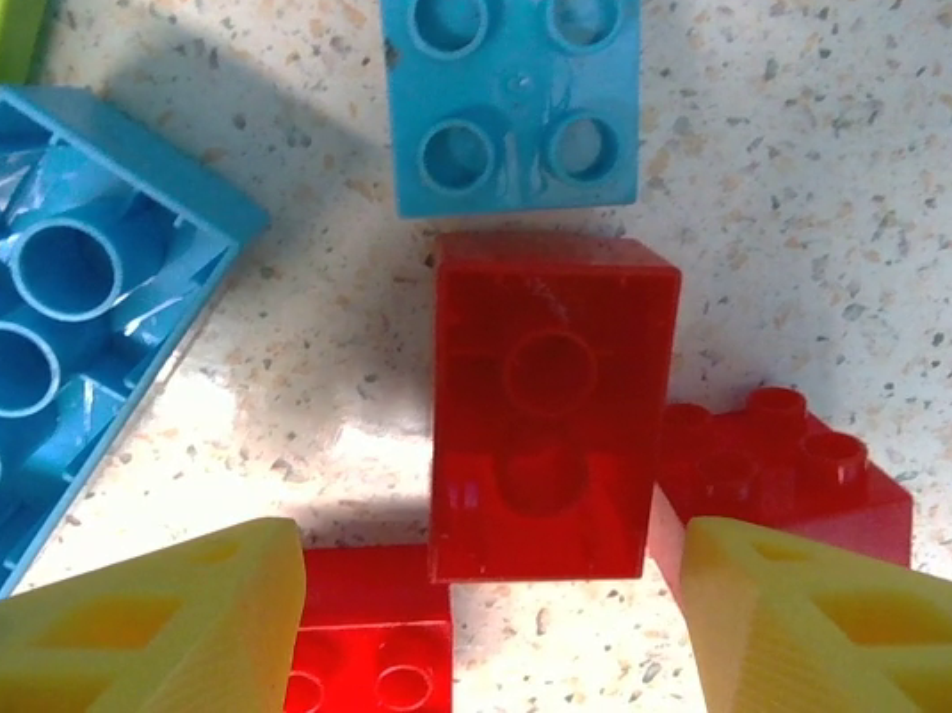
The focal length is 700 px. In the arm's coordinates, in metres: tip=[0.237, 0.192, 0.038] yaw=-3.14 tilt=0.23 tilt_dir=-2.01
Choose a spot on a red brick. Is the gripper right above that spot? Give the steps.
Red brick: pixel (554, 402)
Going straight down, the gripper lands at: (485, 519)
Offset right in the picture ≈ 0.009 m
Offset up in the picture ≈ 0.018 m
Picture right, in the arm's axes = (cos(yaw), sin(yaw)) = (cos(-3.14), sin(-3.14)) = (-1.000, -0.002)
Picture up, in the arm's axes = (-sin(yaw), cos(yaw)) = (0.002, -1.000)
Move = offset right × picture right + offset up × picture up = 0.009 × (-1.000, -0.002) + 0.018 × (0.002, -1.000) = (-0.009, -0.018) m
Target = tip + move = (0.237, 0.192) + (-0.009, -0.018) = (0.228, 0.174) m
Distance to move = √((-0.009)² + (-0.018)²) = 0.02012 m
Lined up (within 0.02 m)? 0.02012 ≥ 0.02, so no
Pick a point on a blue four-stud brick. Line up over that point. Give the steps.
Blue four-stud brick: pixel (516, 77)
Going straight down, the gripper lands at: (485, 519)
Offset right in the picture ≈ 0.004 m
Offset up in the picture ≈ 0.061 m
Picture right, in the arm's axes = (cos(yaw), sin(yaw)) = (cos(-3.14), sin(-3.14)) = (-1.000, -0.002)
Picture up, in the arm's axes = (-sin(yaw), cos(yaw)) = (0.002, -1.000)
Move = offset right × picture right + offset up × picture up = 0.004 × (-1.000, -0.002) + 0.061 × (0.002, -1.000) = (-0.004, -0.061) m
Target = tip + move = (0.237, 0.192) + (-0.004, -0.061) = (0.233, 0.131) m
Distance to move = √((-0.004)² + (-0.061)²) = 0.061 m
Lined up to begin with (within 0.02 m)? 0.061 ≥ 0.02, so no
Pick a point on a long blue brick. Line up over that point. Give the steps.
Long blue brick: pixel (61, 340)
Going straight down, the gripper lands at: (485, 519)
Offset right in the picture ≈ -0.056 m
Offset up in the picture ≈ 0.028 m
Picture right, in the arm's axes = (cos(yaw), sin(yaw)) = (cos(-3.14), sin(-3.14)) = (-1.000, -0.002)
Picture up, in the arm's axes = (-sin(yaw), cos(yaw)) = (0.002, -1.000)
Move = offset right × picture right + offset up × picture up = -0.056 × (-1.000, -0.002) + 0.028 × (0.002, -1.000) = (0.056, -0.028) m
Target = tip + move = (0.237, 0.192) + (0.056, -0.028) = (0.293, 0.164) m
Distance to move = √(0.056² + (-0.028)²) = 0.063 m
Lined up to begin with (within 0.02 m)? 0.063 ≥ 0.02, so no
